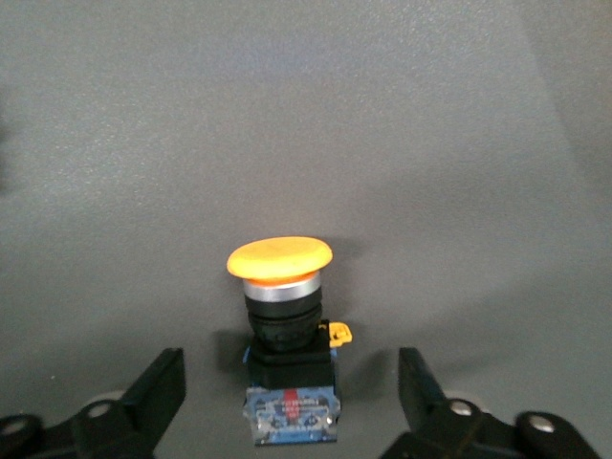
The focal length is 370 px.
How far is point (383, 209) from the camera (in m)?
0.157
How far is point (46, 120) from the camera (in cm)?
15.4
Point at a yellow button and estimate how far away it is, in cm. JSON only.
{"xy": [277, 260], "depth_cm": 13.1}
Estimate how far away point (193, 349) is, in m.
0.169
